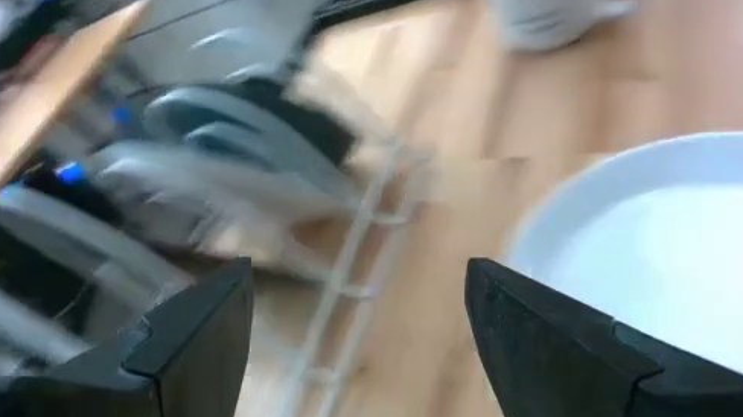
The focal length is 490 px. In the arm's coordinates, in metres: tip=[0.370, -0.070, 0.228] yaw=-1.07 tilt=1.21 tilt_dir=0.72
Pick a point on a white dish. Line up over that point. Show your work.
White dish: at (678, 248)
Spot straight below the gripper: below the image
Error right in the image ≈ 0.111 m
Error up in the image ≈ 0.124 m
Image right, in the arm's axes = (cos(yaw), sin(yaw)) = (cos(-1.07), sin(-1.07)) = (0.480, -0.877)
Image up, in the arm's axes = (-sin(yaw), cos(yaw)) = (0.877, 0.480)
Move = error right · image right + error up · image up = 0.111 · (0.480, -0.877) + 0.124 · (0.877, 0.480) = (0.162, -0.038) m
New position = tip + move = (0.370, -0.070) + (0.162, -0.038) = (0.532, -0.108) m
Length of the move = √(0.162² + (-0.038)²) = 0.166 m
Lined up before the move (within 0.02 m)? 0.166 ≥ 0.02, so no
